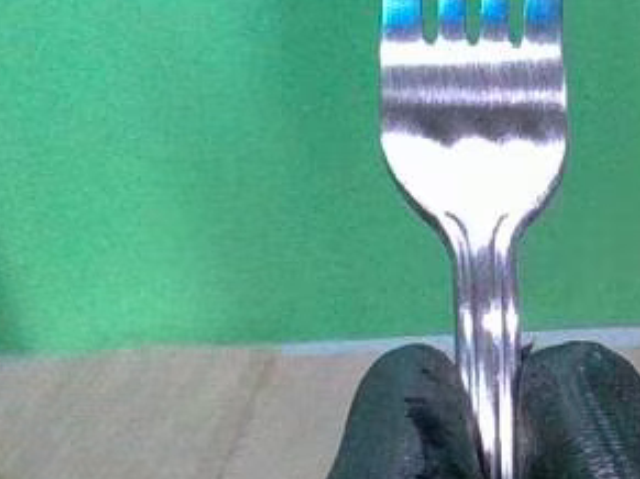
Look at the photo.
est. distance the spot at (117, 176) to the fork at (476, 117): 12 inches.
more distant: the spot at (324, 383) or the fork at (476, 117): The spot at (324, 383).
the spot at (276, 411) to the spot at (634, 260) dist: 7 inches.
farthest of the spot at (390, 7) and the spot at (634, 260): The spot at (634, 260).
far object the spot at (605, 258) vs the spot at (429, 150): The spot at (605, 258).
